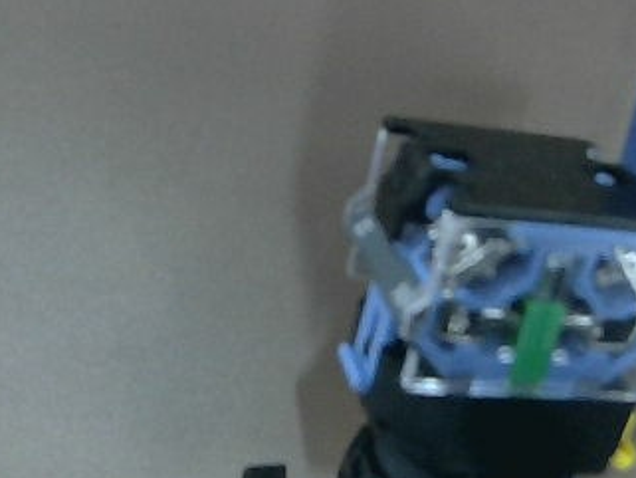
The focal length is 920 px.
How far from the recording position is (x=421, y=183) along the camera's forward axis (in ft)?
0.361

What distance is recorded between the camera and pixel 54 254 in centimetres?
15.6

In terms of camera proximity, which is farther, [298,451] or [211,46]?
[298,451]

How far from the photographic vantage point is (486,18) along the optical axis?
135mm

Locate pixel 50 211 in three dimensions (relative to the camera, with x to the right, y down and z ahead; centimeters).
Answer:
(-4.4, -0.5, 15.3)

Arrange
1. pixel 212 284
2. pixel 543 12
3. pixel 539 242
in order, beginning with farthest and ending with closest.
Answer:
pixel 212 284 → pixel 543 12 → pixel 539 242

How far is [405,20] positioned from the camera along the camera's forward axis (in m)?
0.136

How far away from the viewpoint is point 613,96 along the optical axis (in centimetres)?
13.7

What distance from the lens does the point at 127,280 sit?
0.513 feet

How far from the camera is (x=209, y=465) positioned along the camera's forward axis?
16.9 centimetres

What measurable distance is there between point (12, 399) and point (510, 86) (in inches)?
4.04

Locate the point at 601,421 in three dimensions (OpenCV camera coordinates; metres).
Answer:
(0.035, 0.022, 0.115)

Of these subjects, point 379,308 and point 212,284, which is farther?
point 212,284

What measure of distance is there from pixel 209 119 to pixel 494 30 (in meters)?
0.046

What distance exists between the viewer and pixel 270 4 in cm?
13.7

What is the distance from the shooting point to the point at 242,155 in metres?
0.146

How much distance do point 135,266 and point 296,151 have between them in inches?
1.35

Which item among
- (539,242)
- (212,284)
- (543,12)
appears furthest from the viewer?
(212,284)

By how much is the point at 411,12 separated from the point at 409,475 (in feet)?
0.216

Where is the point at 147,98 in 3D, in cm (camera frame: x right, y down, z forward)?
(-2.7, -2.2, 14.4)

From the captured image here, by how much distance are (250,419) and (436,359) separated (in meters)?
0.065

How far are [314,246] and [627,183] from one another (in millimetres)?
54

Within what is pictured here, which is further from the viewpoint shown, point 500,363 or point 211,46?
point 211,46
